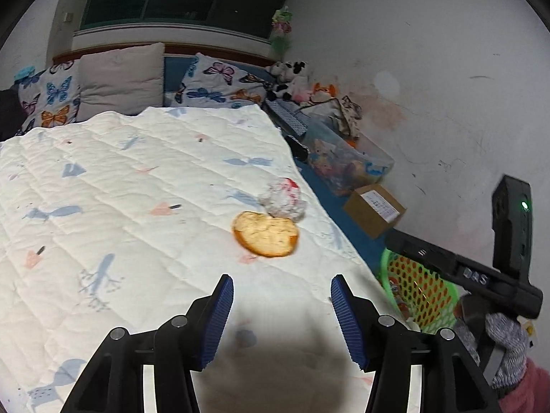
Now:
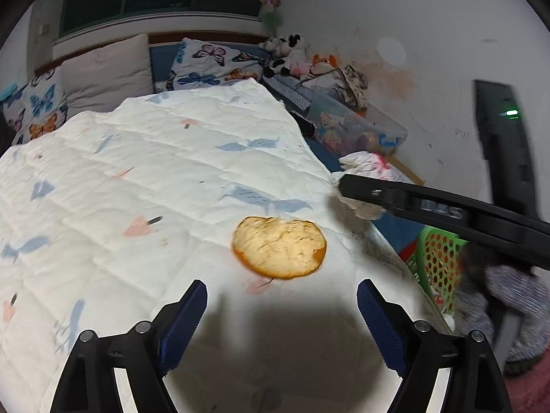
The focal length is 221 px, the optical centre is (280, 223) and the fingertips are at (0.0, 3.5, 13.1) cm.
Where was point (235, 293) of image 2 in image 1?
[231, 261]
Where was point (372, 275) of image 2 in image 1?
[335, 265]
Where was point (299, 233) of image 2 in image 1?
[280, 227]
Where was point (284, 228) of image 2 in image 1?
[270, 223]
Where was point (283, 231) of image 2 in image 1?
[269, 224]
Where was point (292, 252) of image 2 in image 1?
[274, 240]
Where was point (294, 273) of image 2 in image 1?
[274, 253]
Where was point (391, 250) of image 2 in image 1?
[353, 250]
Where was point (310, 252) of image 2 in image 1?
[287, 240]
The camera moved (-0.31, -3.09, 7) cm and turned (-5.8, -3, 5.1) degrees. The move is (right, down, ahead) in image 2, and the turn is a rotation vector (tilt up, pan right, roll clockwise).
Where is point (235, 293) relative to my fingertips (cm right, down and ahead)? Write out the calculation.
In image 1: (231, 261)
Lens distortion: small
Without the rotation = (231, 261) rotated by (5.8, 3, -5.1) degrees = (246, 242)
Parallax in y = 242 − 293 = -51 px
Pixels from centre = 242 − 223 = 19 px
Depth = (focal length × move down − pixels from centre × move ahead) / parallax = (221 × (-3.09) − 19 × 7) / (-51) = (-682.89 − 133) / (-51) = -815.89 / (-51) = 16.0 cm
Right of the camera ≈ -3.4 cm
Down from the camera ≈ 5.3 cm
Offset = (right, down, depth) − fingertips = (-3.4, 5.3, 16.0) − (0.0, 3.5, 13.1) = (-3.4, 1.8, 2.9) cm
Would the fingertips close on that exact spot? no
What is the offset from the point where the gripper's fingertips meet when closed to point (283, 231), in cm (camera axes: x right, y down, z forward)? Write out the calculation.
In image 1: (269, 224)
Lens distortion: small
Without the rotation = (269, 224) rotated by (5.8, 3, -5.1) degrees = (280, 202)
Parallax in y = 202 − 231 = -29 px
Pixels from centre = 202 − 223 = -21 px
Depth = (focal length × move down − pixels from centre × move ahead) / parallax = (221 × (-3.09) − (-21) × 7) / (-29) = (-682.89 − (-147)) / (-29) = -535.89 / (-29) = 18.5 cm
Right of the camera = (x − centre x) × depth / focal length = (283 − 280) × 18.5 / 221 = 0.3 cm
Down from the camera = (y − centre y) × depth / focal length = (231 − 223) × 18.5 / 221 = 0.7 cm
Offset = (right, down, depth) − fingertips = (0.3, 0.7, 18.5) − (0.0, 3.5, 13.1) = (0.3, -2.8, 5.4) cm
Would the fingertips close on that exact spot? no
